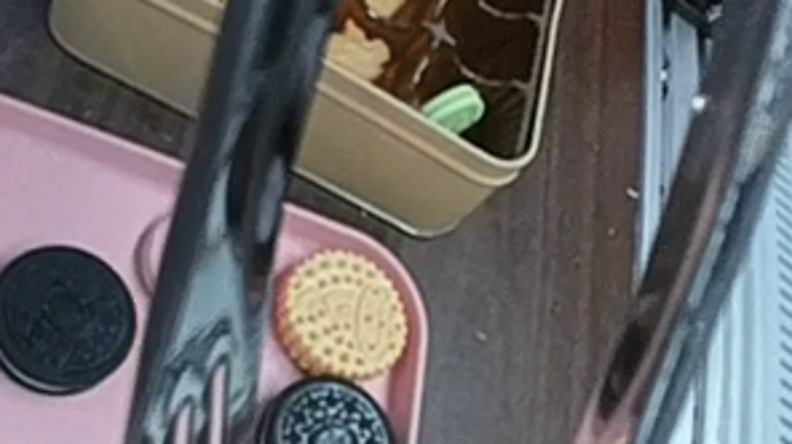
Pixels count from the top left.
Query: Given a 10 cm finger opening, is the black disc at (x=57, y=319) narrow enough? True or false?
Result: True.
Query: Give the horizontal direction the black disc has to move in to be centred in the image.
Result: Right.
